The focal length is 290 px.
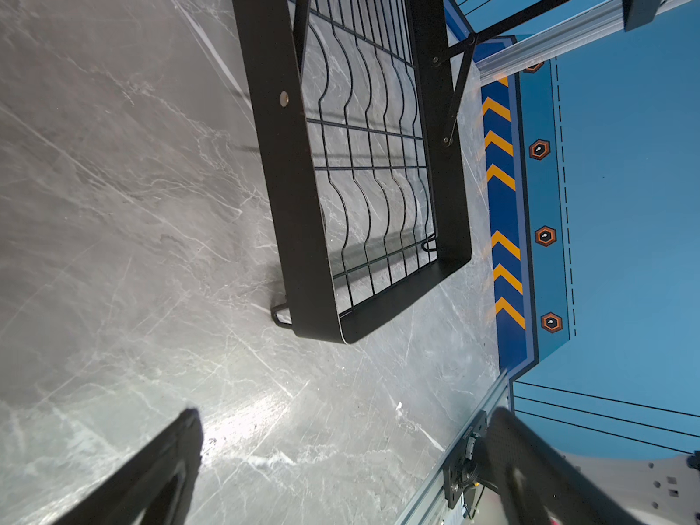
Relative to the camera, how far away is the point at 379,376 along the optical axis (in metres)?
0.350

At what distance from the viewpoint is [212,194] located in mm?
205

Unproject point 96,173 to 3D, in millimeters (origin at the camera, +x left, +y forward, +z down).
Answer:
(138, 157, -45)

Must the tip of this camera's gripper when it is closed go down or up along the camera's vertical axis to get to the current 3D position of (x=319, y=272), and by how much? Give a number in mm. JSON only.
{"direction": "up", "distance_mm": 44}

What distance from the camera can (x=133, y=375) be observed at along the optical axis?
0.168m

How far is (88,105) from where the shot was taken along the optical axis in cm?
15.6

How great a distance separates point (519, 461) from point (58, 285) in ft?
0.678

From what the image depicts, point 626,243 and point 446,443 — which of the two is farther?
point 626,243

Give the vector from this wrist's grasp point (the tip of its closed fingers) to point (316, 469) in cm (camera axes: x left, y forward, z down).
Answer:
(2.9, 17.6, 12.7)

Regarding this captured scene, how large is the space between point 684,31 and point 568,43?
0.593 feet

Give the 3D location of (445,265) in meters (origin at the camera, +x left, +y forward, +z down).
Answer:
(-0.128, 0.396, 0.003)

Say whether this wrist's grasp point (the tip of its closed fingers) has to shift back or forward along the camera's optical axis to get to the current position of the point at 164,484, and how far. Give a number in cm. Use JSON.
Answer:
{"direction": "back", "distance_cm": 2.3}

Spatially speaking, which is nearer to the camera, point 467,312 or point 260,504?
point 260,504

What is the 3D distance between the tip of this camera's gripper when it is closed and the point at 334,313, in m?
0.096

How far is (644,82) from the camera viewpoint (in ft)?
1.950

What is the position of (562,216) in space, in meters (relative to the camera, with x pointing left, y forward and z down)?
(-0.497, 0.691, -0.102)

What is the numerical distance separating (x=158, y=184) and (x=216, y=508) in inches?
8.05

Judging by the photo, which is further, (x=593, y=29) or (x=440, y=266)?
(x=593, y=29)

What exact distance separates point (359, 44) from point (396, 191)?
16.4 cm

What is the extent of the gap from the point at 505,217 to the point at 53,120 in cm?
83.0

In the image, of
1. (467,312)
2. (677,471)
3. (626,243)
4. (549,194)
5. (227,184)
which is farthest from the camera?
(549,194)

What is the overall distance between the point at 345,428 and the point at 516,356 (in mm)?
643

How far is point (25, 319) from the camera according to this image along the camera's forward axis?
5.38 inches

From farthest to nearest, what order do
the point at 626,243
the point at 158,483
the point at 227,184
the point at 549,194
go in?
the point at 549,194 → the point at 626,243 → the point at 227,184 → the point at 158,483

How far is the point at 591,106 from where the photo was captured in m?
0.647

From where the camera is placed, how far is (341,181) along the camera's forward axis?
0.304 m

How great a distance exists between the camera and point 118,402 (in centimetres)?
16.3
